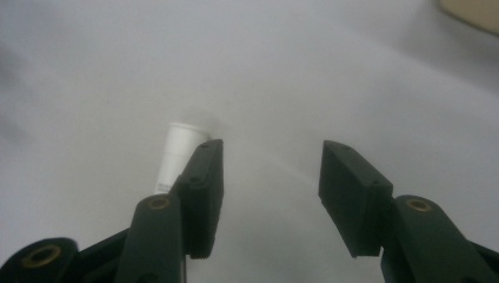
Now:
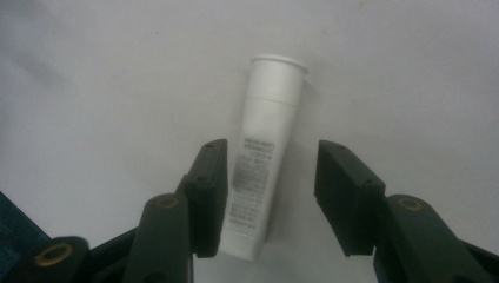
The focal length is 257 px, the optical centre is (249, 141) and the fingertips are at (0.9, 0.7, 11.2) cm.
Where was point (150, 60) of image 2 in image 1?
[100, 123]
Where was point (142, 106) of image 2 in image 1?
[92, 159]
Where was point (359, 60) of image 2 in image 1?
[251, 124]
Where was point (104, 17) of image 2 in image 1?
[68, 89]
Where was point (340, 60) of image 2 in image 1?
[238, 124]
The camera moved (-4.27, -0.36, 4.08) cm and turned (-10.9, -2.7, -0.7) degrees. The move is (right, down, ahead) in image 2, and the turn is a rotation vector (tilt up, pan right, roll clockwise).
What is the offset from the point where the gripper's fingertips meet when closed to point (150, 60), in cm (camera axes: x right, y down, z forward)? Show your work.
Same point in image 1: (100, 123)
Lens distortion: small
Corrected for the turn = (100, 123) rotated by (10.9, 2.7, 0.7) degrees = (112, 72)
Shift in x = 112 − 150 = -38 px
Pixels from centre = 112 − 249 = -137 px
Depth = (focal length × move right − pixels from centre × move ahead) ÷ shift = (257 × (-4.27) − (-137) × 4.08) ÷ (-38) = (-1097.39 − (-558.96)) ÷ (-38) = -538.43 ÷ (-38) = 14.2 cm
Right of the camera = (x − centre x) × depth ÷ focal length = (150 − 249) × 14.2 ÷ 257 = -5.5 cm
Down from the camera = (y − centre y) × depth ÷ focal length = (60 − 141) × 14.2 ÷ 257 = -4.5 cm
From the fingertips = (right, down, depth) − fingertips = (-5.5, -4.5, 14.2) − (0.9, 0.7, 11.2) = (-6.4, -5.2, 3.0) cm
Between the fingers? no
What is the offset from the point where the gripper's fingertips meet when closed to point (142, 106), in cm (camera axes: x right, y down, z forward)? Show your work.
Same point in image 1: (92, 159)
Lens distortion: small
Corrected for the turn = (92, 159) rotated by (10.9, 2.7, 0.7) degrees = (107, 108)
Shift in x = 107 − 142 = -35 px
Pixels from centre = 107 − 249 = -142 px
Depth = (focal length × move right − pixels from centre × move ahead) ÷ shift = (257 × (-4.27) − (-142) × 4.08) ÷ (-35) = (-1097.39 − (-579.36)) ÷ (-35) = -518.03 ÷ (-35) = 14.8 cm
Right of the camera = (x − centre x) × depth ÷ focal length = (142 − 249) × 14.8 ÷ 257 = -6.2 cm
Down from the camera = (y − centre y) × depth ÷ focal length = (106 − 141) × 14.8 ÷ 257 = -2.0 cm
From the fingertips = (right, down, depth) − fingertips = (-6.2, -2.0, 14.8) − (0.9, 0.7, 11.2) = (-7.1, -2.7, 3.6) cm
Between the fingers? no
